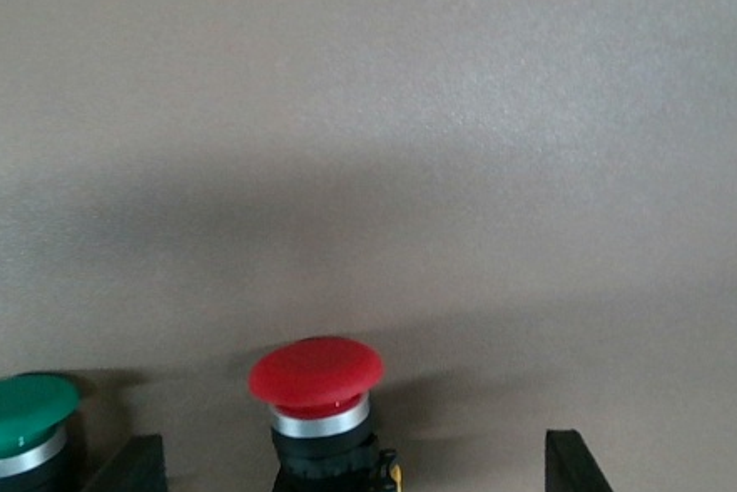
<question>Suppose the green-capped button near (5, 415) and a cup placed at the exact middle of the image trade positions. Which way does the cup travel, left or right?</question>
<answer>Left</answer>
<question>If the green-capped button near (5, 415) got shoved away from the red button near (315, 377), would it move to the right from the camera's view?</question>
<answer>No</answer>
